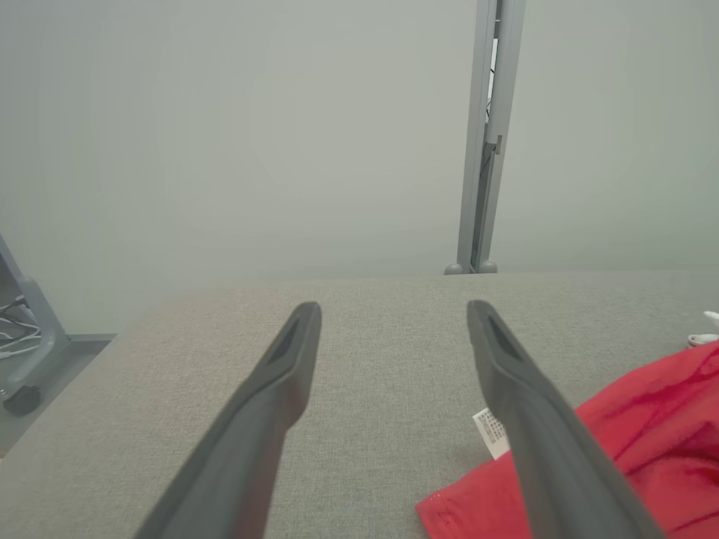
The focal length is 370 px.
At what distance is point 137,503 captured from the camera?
0.248 meters

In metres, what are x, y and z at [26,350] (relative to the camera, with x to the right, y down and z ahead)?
(-0.878, 0.215, 1.020)

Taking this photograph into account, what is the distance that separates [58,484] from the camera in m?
0.269

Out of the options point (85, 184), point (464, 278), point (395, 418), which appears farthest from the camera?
point (85, 184)

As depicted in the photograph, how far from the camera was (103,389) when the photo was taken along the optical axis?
1.176 feet

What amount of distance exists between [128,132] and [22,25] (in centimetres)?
21.5

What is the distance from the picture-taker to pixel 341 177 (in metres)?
0.718

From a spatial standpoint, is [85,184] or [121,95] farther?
[85,184]

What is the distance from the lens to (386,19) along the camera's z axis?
0.590 m

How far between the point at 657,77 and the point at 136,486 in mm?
895

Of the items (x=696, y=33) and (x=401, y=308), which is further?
(x=696, y=33)

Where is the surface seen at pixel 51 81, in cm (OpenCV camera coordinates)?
(-52.6, -32.3, 67.1)

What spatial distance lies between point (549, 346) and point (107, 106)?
801 mm

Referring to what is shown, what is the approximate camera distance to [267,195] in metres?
0.746

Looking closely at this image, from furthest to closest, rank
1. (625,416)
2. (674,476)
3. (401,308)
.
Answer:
(401,308)
(625,416)
(674,476)

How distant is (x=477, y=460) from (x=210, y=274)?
0.733 m

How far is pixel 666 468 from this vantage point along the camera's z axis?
18.6cm

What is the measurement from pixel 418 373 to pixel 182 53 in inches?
25.41

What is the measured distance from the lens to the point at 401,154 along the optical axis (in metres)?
0.688

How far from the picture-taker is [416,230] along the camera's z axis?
0.759 m

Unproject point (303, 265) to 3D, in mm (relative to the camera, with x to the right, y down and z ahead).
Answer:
(-119, -8, 818)

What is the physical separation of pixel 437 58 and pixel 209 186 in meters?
0.479
